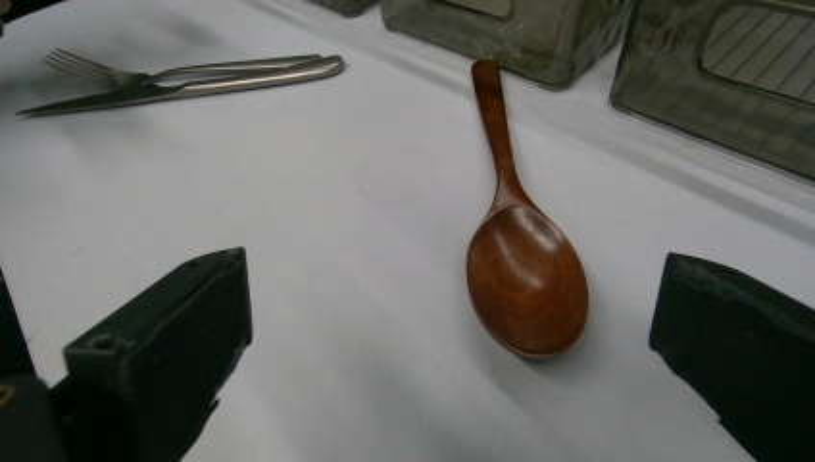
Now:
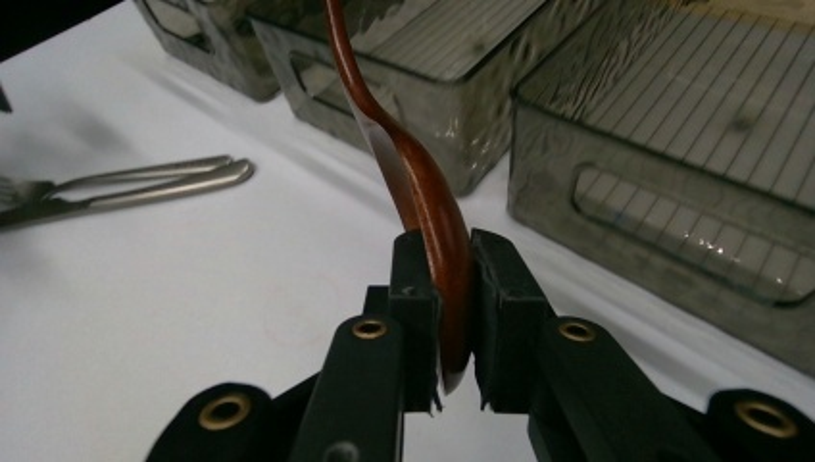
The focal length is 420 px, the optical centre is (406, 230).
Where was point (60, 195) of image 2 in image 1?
[156, 83]
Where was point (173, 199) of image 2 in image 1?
[264, 88]
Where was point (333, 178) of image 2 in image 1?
[425, 73]
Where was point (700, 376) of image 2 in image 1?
out of view
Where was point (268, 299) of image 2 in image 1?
[361, 165]
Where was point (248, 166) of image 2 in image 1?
[339, 62]
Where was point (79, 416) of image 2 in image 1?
[172, 253]
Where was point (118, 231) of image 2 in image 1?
[209, 112]
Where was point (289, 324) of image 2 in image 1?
[383, 185]
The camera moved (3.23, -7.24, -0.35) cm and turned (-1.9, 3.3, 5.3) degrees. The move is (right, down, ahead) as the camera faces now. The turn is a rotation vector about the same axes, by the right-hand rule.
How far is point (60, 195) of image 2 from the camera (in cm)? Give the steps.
Match in image 1: (156, 83)
Lens distortion: small
With the camera's turn undone = (156, 83) rotated by (1.9, -3.3, -5.3) degrees = (105, 87)
Parallax in y = 87 - 195 = -108 px
Pixels from centre = 87 - 230 = -143 px
Depth = (focal length × move down - pixels from centre × move ahead) / parallax = (420 × (-7.24) - (-143) × (-0.35)) / (-108) = (-3040.8 - 50.05) / (-108) = -3090.85 / (-108) = 28.6 cm
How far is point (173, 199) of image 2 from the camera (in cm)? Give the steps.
Match in image 1: (264, 88)
Lens distortion: small
With the camera's turn undone = (264, 88) rotated by (1.9, -3.3, -5.3) degrees = (221, 84)
Parallax in y = 84 - 199 = -115 px
Pixels from centre = 84 - 230 = -146 px
Depth = (focal length × move down - pixels from centre × move ahead) / parallax = (420 × (-7.24) - (-146) × (-0.35)) / (-115) = (-3040.8 - 51.1) / (-115) = -3091.9 / (-115) = 26.9 cm
